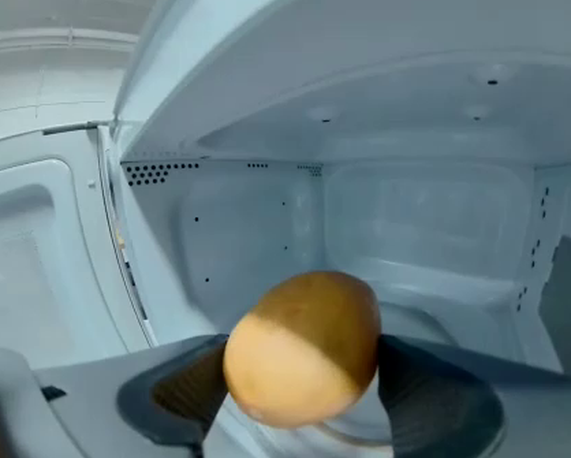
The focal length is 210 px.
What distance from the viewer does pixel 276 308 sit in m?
0.084

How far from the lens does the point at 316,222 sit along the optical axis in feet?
1.047

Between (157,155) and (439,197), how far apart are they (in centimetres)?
29.4

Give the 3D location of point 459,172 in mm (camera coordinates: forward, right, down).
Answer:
(195, 207, -70)

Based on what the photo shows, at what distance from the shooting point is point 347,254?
0.319m

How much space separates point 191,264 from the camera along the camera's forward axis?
177 millimetres

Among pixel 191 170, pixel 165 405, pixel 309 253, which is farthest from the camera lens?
pixel 309 253

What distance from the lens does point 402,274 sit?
0.875ft

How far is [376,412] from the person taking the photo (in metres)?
0.104

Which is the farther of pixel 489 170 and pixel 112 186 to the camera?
pixel 489 170

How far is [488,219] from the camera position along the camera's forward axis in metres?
0.183

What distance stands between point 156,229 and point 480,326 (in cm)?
32.6

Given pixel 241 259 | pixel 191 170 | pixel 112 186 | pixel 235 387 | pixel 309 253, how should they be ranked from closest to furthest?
pixel 235 387
pixel 112 186
pixel 191 170
pixel 241 259
pixel 309 253

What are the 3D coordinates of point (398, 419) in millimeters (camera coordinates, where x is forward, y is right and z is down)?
(57, 44, 76)

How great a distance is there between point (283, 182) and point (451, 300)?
26.9 cm

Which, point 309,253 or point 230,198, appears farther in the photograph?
point 309,253

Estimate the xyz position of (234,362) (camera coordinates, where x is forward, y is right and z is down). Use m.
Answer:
(0.070, -0.020, 0.051)

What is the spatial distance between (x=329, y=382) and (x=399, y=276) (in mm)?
259

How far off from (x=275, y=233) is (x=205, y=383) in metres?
0.218

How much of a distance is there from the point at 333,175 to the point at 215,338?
0.271 metres

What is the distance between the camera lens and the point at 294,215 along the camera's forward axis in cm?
29.4

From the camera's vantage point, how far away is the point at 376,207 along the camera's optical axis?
0.275 m

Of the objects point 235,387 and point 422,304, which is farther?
point 422,304
